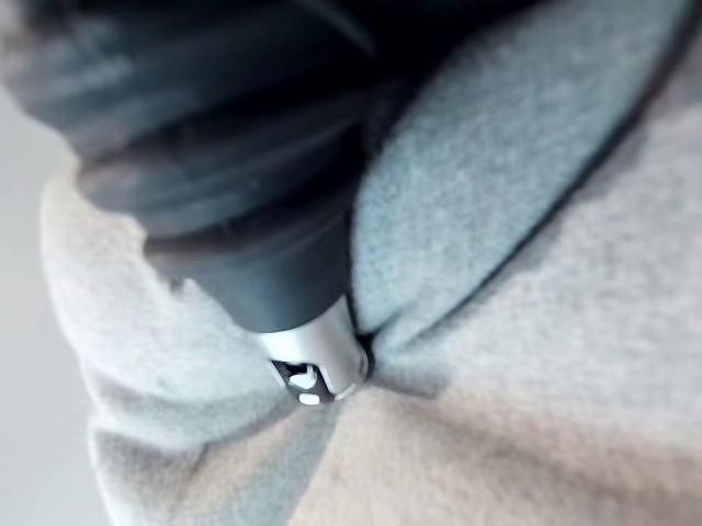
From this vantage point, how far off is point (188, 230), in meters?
0.068 m

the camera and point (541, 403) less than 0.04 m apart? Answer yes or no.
no

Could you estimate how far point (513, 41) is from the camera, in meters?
0.063 m

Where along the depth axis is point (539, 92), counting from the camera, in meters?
0.064 m

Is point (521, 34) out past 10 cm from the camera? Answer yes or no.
no

